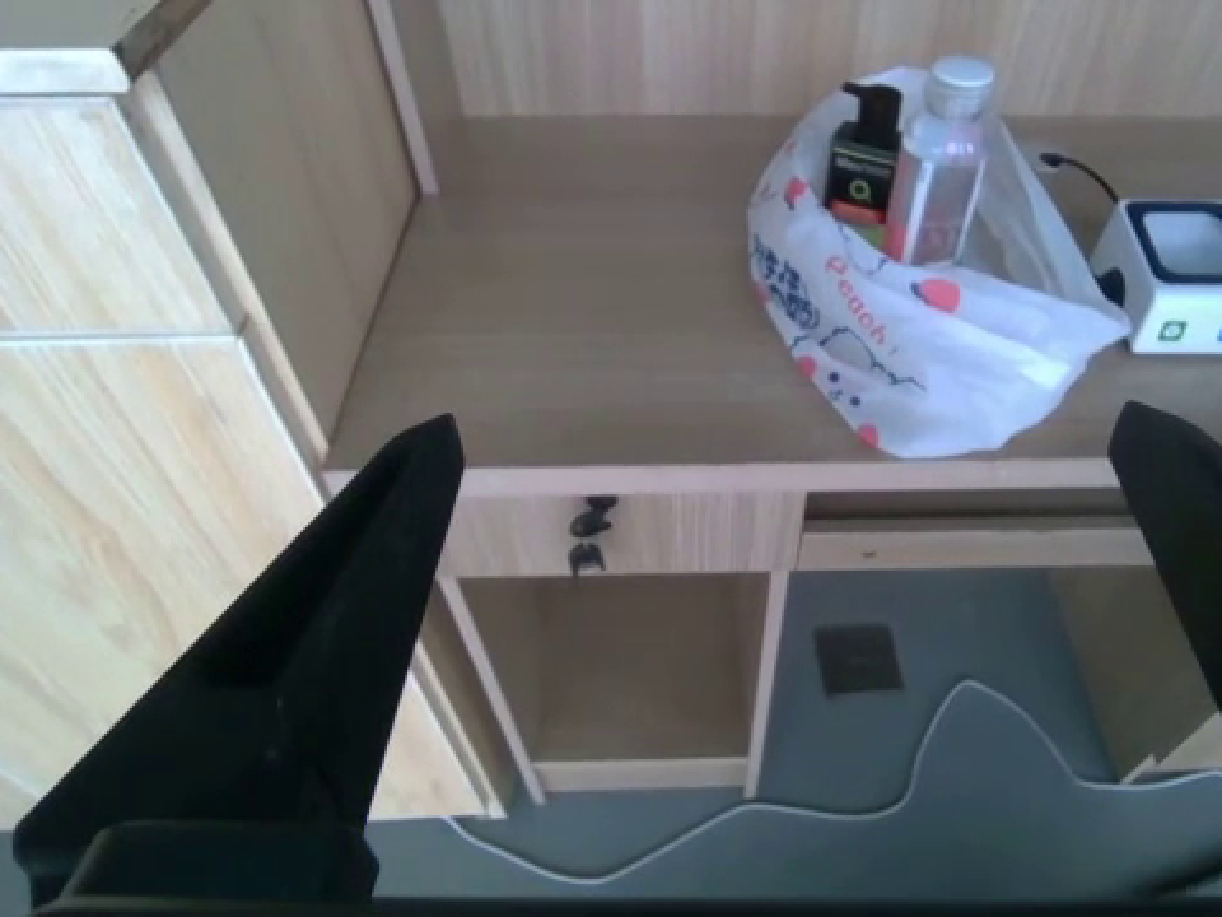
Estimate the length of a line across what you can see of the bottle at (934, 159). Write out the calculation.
Physical size ≈ 5.1 cm
Opposite edges: (899, 153), (984, 168)
Size in pixels = √((984 - 899)² + (168 - 153)²) = 86 px
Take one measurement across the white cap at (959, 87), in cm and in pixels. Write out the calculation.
Physical size ≈ 3.6 cm
Opposite edges: (927, 87), (994, 87)
Size in pixels = 994 - 927 = 67 px
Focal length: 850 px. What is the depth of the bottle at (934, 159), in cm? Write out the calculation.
Depth = focal length × physical size / size in pixels = 850 × 5.1 / 86 = 50.4 cm
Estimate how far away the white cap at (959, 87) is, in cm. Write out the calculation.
Depth = focal length × physical size / size in pixels = 850 × 3.6 / 67 = 45.7 cm
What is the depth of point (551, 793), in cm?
101.9
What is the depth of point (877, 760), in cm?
106.6
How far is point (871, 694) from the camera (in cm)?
111.3
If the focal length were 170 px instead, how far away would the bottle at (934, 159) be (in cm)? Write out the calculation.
Depth = focal length × physical size / size in pixels = 170 × 5.1 / 86 = 10.1 cm
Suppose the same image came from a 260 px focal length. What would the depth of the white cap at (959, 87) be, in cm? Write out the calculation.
Depth = focal length × physical size / size in pixels = 260 × 3.6 / 67 = 14.0 cm
